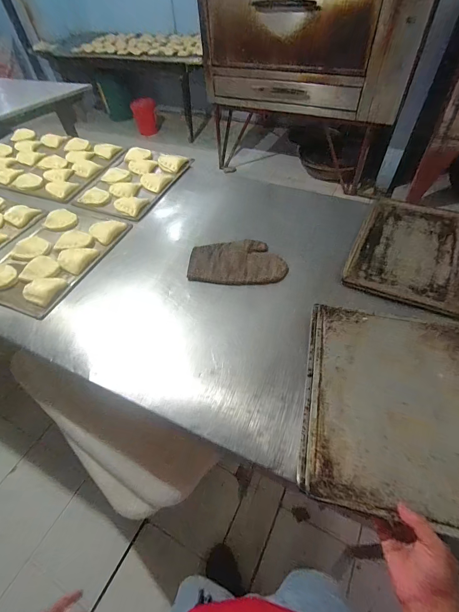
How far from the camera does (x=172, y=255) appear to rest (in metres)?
0.979

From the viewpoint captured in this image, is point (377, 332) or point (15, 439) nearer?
point (377, 332)

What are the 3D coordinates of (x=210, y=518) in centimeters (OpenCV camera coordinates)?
(-7.9, 87.1, 123.0)

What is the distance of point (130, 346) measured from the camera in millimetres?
787

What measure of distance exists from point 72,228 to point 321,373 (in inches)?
39.27

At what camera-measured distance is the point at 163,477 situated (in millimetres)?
862

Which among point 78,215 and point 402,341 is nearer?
point 402,341

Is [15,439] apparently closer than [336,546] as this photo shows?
No

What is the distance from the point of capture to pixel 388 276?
874 mm

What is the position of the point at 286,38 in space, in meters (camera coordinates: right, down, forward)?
(0.419, -1.960, 2.203)

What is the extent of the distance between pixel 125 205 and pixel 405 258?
3.278 feet

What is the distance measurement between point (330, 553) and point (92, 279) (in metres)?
1.326

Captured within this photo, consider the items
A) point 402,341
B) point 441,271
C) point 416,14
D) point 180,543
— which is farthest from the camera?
point 416,14

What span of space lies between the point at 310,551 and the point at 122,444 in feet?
2.830

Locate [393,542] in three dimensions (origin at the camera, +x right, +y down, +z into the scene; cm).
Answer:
(22.6, 32.6, 41.5)

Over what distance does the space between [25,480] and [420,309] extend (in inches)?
65.95

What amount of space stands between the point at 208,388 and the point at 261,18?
8.823 feet

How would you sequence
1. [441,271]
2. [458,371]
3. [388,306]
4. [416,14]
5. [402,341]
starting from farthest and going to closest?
1. [416,14]
2. [441,271]
3. [388,306]
4. [402,341]
5. [458,371]

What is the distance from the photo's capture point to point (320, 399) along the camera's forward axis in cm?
55.5

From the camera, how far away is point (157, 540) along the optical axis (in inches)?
46.76

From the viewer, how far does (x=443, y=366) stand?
61.4cm

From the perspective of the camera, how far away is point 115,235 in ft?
3.472

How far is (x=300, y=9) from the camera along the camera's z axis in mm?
2017
